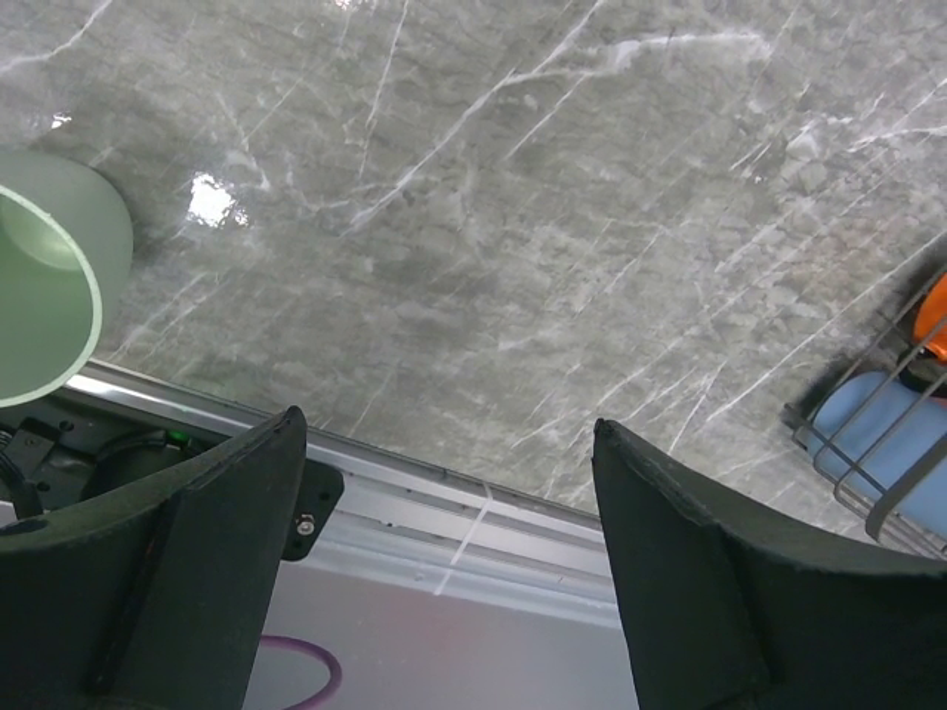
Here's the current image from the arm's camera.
Query: If the pale green round tumbler @ (x=64, y=218) slides left in the image, does the sideways gap between it and the blue cup @ (x=922, y=428) get smaller?
Result: No.
Query: In standard image coordinates, where y grows downward, which of the blue cup @ (x=922, y=428) or the pale green round tumbler @ (x=64, y=218) has the smaller y value?
Result: The pale green round tumbler.
Query: If the picture were rotated 270 degrees clockwise, would the pale green round tumbler @ (x=64, y=218) appear below or above the blue cup @ (x=922, y=428)?
Result: Below.
Query: To touch the blue cup @ (x=922, y=428), would the camera have to travel farther than the pale green round tumbler @ (x=64, y=218) is from it?
Result: Yes.
